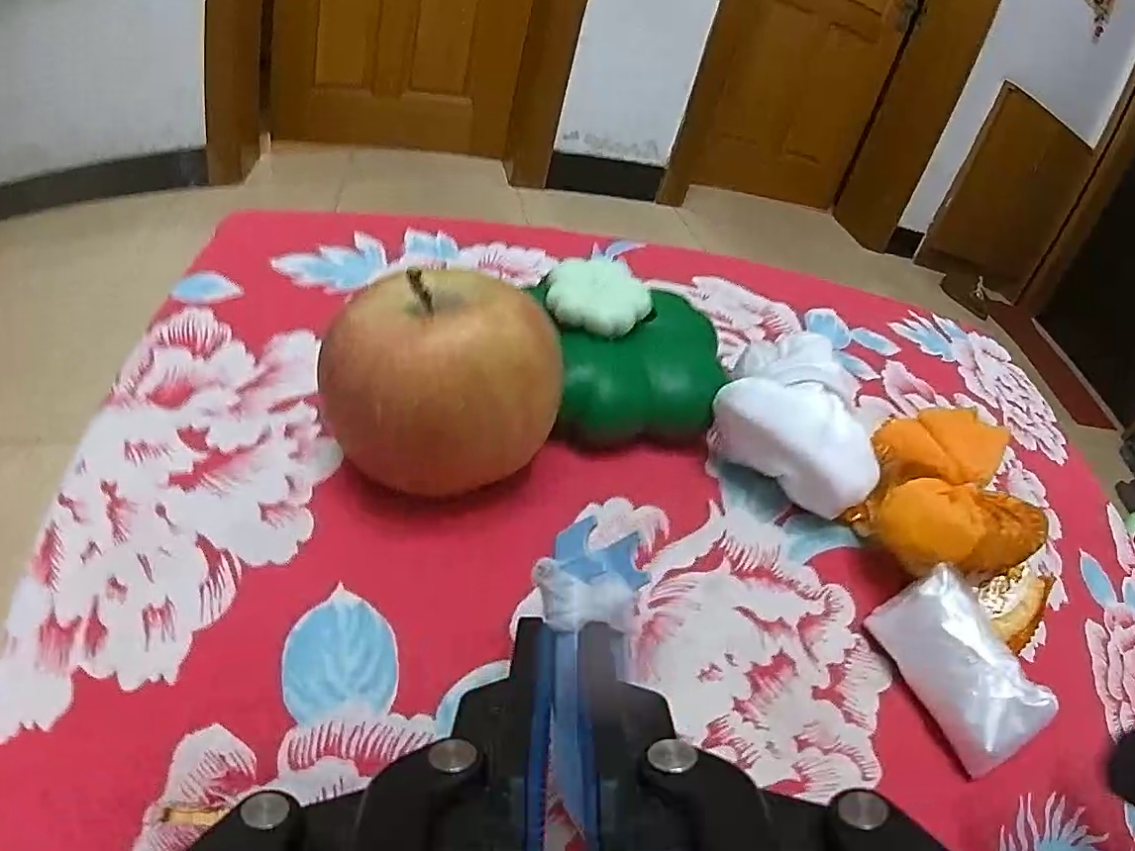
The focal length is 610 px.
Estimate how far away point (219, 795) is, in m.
0.11
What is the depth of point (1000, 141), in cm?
160.3
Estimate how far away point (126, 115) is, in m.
1.09
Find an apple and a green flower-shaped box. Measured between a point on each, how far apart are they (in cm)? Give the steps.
Apple: pixel (438, 364), depth ≈ 14.5 cm
Green flower-shaped box: pixel (653, 382), depth ≈ 20.8 cm
Gap in the image plane ≈ 6.1 cm
Depth gap = 20.8 - 14.5 = 6.3 cm
Total distance = sqrt(gap in the image plane^2 + depth gap^2) = sqrt(6.1^2 + 6.3^2) = 8.8 cm
